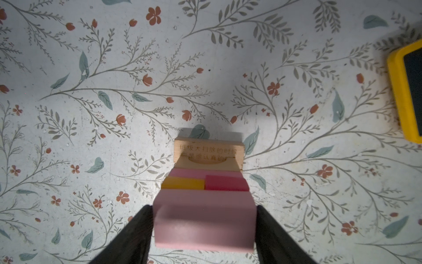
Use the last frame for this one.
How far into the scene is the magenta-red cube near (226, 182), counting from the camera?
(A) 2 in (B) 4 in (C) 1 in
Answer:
(B) 4 in
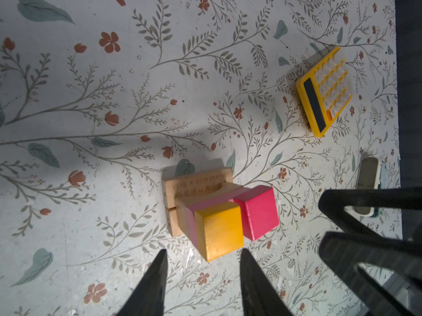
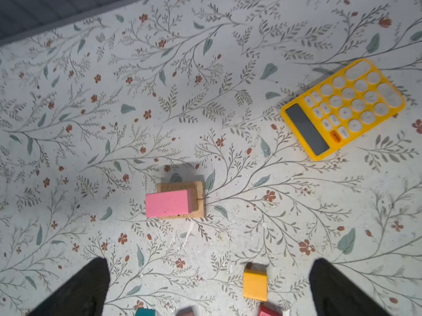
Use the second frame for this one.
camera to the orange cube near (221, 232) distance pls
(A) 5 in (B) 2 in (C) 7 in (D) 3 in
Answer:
(A) 5 in
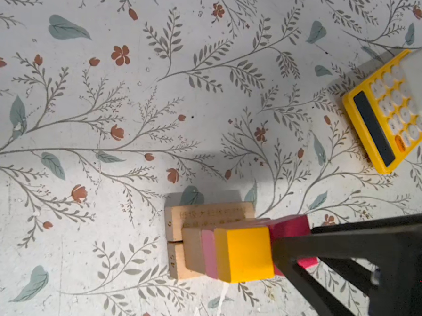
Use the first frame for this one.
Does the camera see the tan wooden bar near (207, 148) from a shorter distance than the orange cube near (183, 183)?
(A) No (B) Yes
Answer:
(A) No
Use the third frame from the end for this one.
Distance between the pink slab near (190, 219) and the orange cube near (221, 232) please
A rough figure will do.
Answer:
1 in
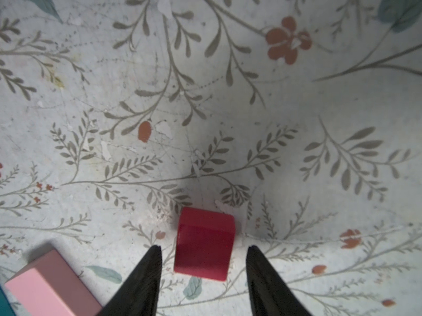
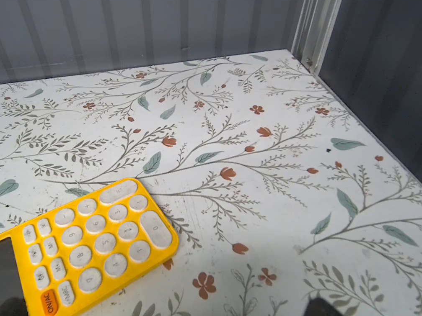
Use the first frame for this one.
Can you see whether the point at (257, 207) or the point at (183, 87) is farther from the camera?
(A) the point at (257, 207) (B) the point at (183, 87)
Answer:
(B) the point at (183, 87)
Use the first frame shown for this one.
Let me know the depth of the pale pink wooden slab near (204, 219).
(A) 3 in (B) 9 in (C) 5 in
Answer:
(A) 3 in
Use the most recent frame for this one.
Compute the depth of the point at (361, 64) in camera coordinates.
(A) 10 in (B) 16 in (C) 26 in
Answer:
(B) 16 in
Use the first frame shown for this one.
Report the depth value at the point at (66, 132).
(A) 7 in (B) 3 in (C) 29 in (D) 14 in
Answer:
(A) 7 in
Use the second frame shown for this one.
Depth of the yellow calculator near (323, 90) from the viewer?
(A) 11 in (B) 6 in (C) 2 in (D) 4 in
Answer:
(A) 11 in
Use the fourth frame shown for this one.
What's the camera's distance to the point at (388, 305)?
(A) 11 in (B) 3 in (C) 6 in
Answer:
(C) 6 in
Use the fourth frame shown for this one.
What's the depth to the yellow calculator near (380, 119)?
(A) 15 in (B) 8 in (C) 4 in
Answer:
(A) 15 in
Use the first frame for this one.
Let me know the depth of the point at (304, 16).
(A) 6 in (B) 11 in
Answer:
(A) 6 in
